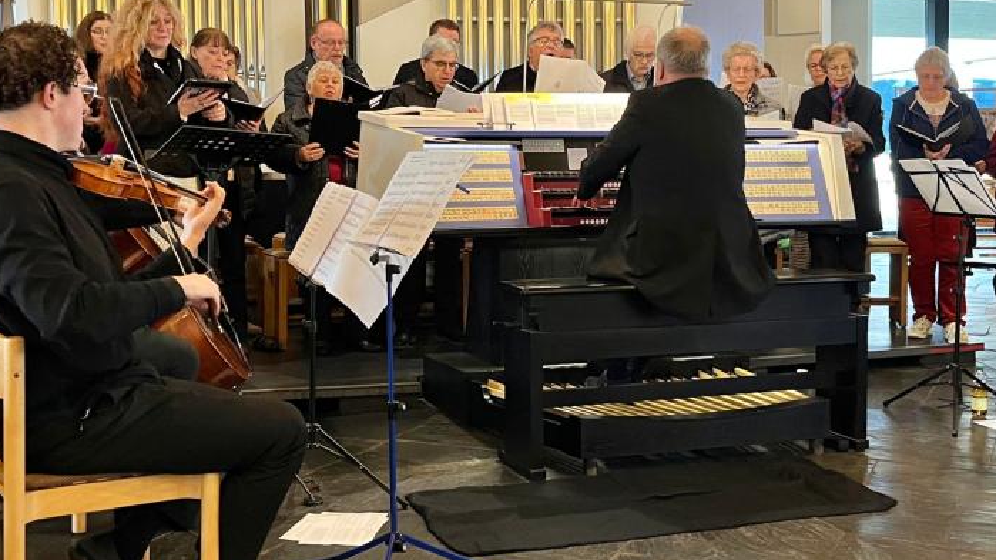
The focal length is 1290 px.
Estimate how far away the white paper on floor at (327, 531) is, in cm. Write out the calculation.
Edge pixels: (287, 529), (382, 529)
Real size ≈ 27.9 cm
Size in the image = 382 − 287 = 95 px
Distance = focal length × real size / size in the image = 1290 × 27.9 / 95 = 378.9 cm
